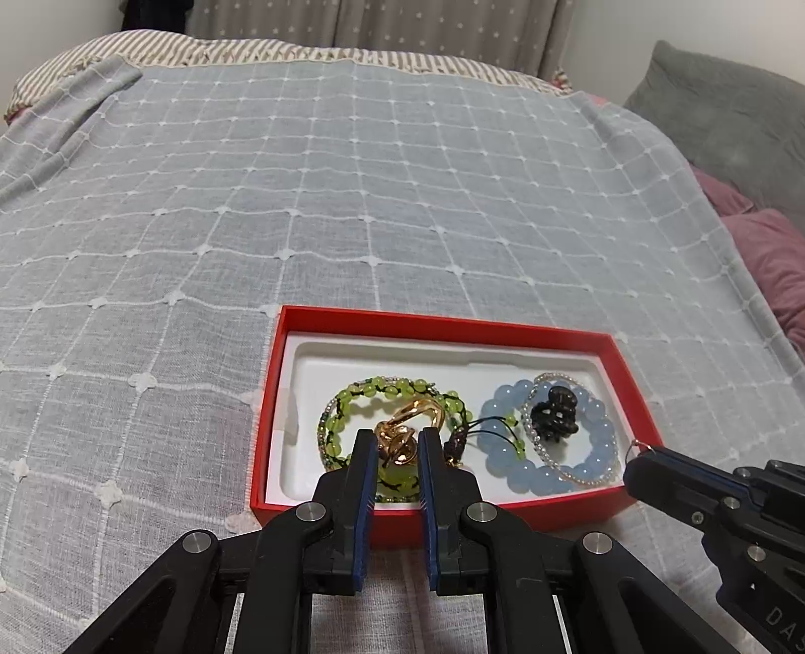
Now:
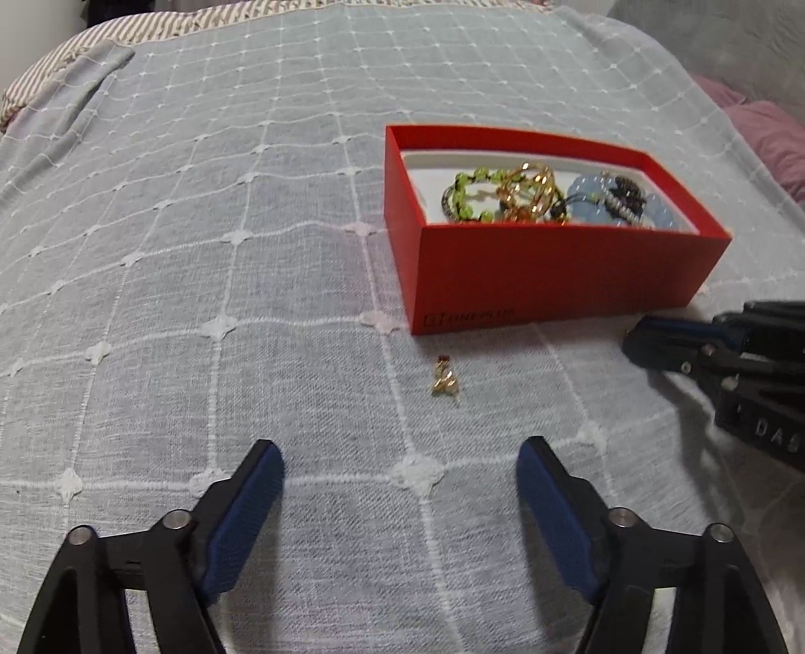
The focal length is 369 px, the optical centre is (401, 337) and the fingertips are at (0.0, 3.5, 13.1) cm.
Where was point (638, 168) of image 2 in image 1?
[593, 354]
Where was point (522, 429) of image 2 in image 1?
out of view
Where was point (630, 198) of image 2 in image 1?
[558, 419]
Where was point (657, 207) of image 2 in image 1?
[599, 417]
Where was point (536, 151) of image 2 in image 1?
[464, 340]
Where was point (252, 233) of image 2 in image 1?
[156, 381]
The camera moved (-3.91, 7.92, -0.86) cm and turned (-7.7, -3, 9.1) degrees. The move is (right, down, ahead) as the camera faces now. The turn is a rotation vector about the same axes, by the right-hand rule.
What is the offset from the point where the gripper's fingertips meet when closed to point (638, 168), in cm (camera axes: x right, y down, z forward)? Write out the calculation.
Same point in image 1: (593, 354)
Lens distortion: too large to triangulate
Depth by eye: about 18.7 cm
Right of the camera: about 15.6 cm
Down from the camera: about -11.1 cm
From the fingertips = (right, down, depth) - fingertips = (15.6, -11.1, 18.7) - (0.0, 3.5, 13.1) = (15.6, -14.6, 5.6) cm
Between the fingers? no
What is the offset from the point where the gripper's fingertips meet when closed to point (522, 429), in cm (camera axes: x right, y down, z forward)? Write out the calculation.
Same point in image 1: out of view, so can't triangulate
Depth by eye: about 12.6 cm
Right of the camera: about 4.4 cm
Down from the camera: about 3.4 cm
From the fingertips = (right, down, depth) - fingertips = (4.4, 3.4, 12.6) - (0.0, 3.5, 13.1) = (4.4, -0.1, -0.5) cm
Between the fingers? maybe
